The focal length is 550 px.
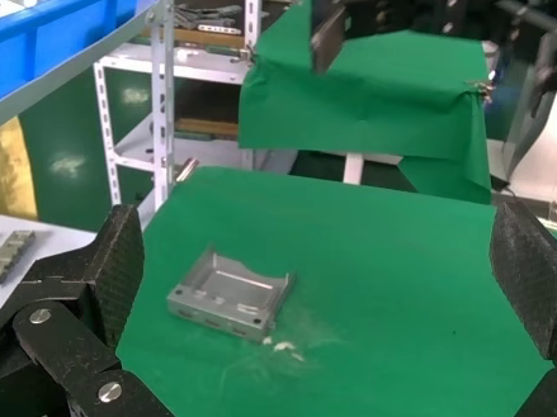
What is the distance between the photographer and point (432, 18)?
313 millimetres

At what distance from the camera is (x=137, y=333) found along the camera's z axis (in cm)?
52.8

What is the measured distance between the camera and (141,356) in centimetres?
50.6

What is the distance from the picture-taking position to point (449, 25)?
0.312 m

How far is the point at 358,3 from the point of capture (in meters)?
0.310

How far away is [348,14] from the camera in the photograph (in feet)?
1.033
